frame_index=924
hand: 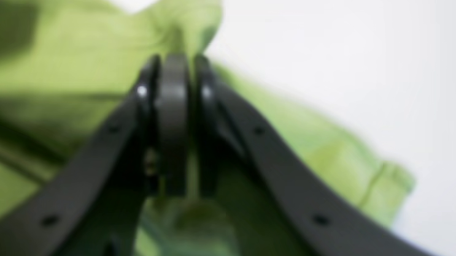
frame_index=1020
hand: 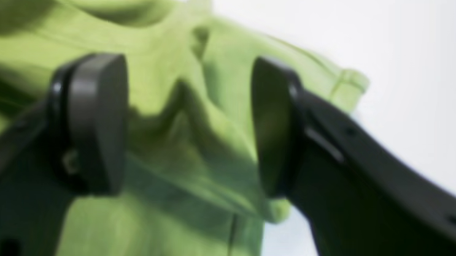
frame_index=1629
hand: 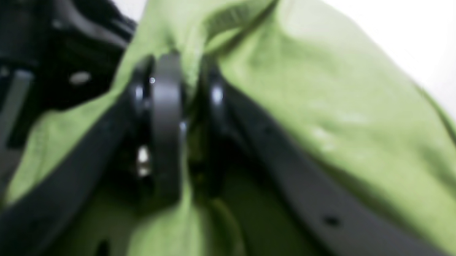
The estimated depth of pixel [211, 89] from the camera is 0.10 m.
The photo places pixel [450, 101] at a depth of 0.17 m.
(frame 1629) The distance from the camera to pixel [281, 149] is 0.08 m.
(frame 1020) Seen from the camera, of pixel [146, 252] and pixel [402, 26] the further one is pixel [402, 26].
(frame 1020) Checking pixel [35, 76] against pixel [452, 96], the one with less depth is pixel [35, 76].
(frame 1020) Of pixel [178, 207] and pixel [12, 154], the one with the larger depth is pixel [178, 207].
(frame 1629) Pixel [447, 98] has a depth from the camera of 0.17 m.
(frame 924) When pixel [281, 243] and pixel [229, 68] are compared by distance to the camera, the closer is pixel [281, 243].
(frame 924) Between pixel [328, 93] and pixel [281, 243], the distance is 0.14 m.
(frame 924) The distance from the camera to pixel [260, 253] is 0.07 m.
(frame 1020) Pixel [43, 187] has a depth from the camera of 0.08 m.
